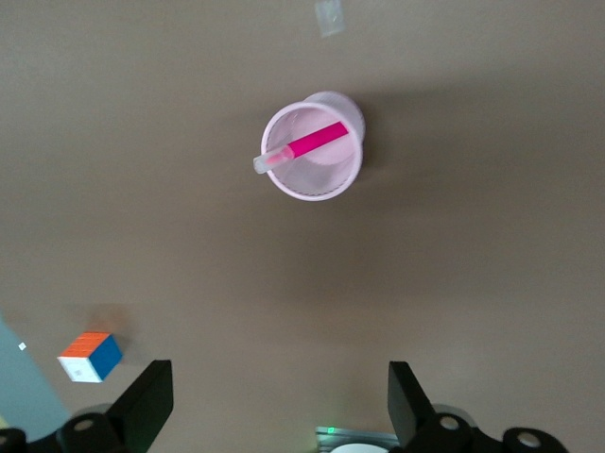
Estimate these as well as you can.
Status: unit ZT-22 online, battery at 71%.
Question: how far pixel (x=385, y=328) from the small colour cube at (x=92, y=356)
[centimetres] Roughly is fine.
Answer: 49 cm.

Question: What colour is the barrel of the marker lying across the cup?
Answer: Bright pink

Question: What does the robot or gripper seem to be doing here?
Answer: It may be working on putting the marker into the cup or taking it out, as the marker is resting across the cup's rim.

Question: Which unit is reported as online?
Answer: ZT-22

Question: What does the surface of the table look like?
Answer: It is a plain, smooth greyish-brown surface with no bold pattern.

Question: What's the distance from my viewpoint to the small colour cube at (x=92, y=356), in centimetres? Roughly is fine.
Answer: 61 cm.

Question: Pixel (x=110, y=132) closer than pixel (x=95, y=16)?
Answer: No.

